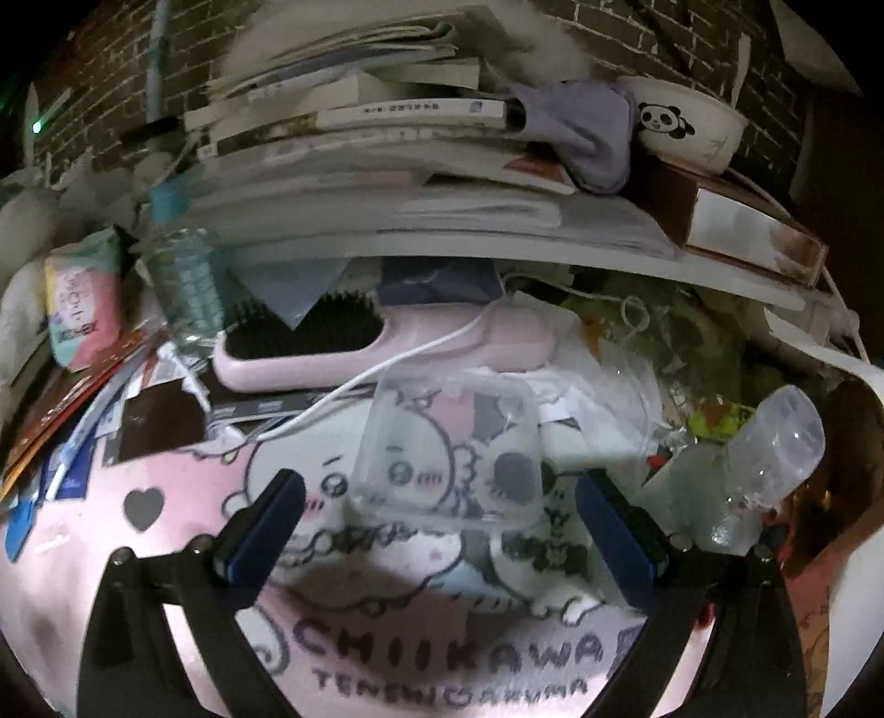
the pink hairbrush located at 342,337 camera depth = 16.0 centimeters
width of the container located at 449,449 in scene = 8.9 centimeters
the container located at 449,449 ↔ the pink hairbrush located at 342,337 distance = 7.5 centimeters
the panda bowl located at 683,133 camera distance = 14.1 centimeters
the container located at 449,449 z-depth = 16.1 centimeters
